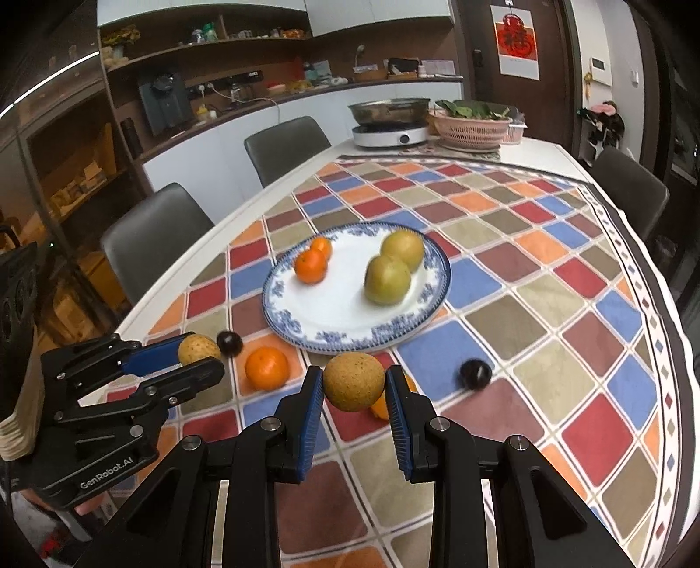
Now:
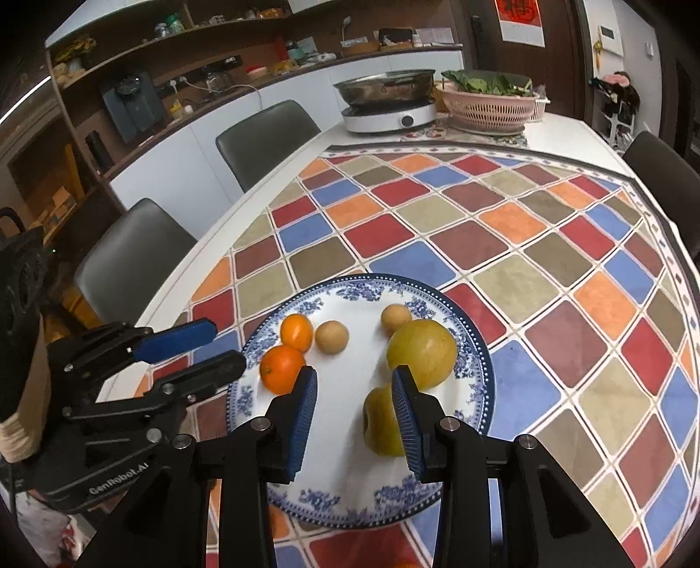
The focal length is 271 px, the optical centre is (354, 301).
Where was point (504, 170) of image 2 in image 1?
[474, 174]
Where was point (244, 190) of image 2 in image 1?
[263, 186]
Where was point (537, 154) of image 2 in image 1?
[506, 165]
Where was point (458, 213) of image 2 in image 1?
[434, 196]
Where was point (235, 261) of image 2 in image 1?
[265, 223]
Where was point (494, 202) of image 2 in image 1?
[461, 191]
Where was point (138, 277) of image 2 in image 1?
[159, 249]
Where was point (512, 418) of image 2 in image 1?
[466, 296]
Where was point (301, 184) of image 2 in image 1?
[317, 179]
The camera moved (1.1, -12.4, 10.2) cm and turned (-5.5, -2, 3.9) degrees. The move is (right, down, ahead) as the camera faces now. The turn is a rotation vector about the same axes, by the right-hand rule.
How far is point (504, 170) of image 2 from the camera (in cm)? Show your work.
Same point in image 1: (474, 174)
Lens distortion: too large to triangulate
Depth by eye ≈ 35.5 cm
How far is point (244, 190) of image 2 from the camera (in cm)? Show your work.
Same point in image 1: (263, 186)
Lens distortion: too large to triangulate
Depth by eye ≈ 68.0 cm
